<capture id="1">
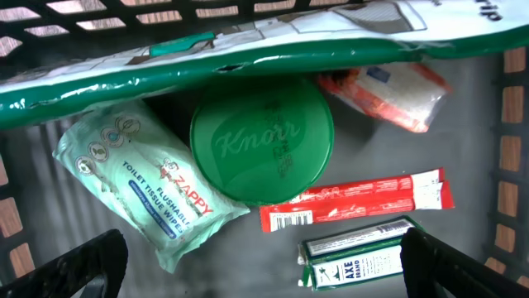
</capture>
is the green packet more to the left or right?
right
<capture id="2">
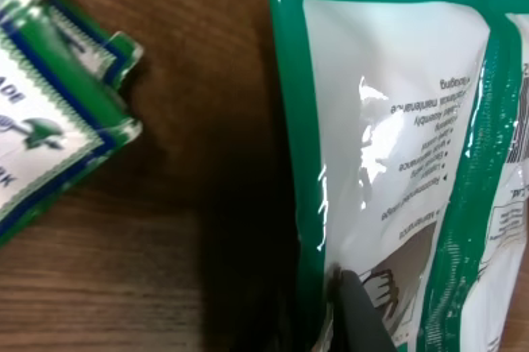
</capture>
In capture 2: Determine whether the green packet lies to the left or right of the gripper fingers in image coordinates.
left
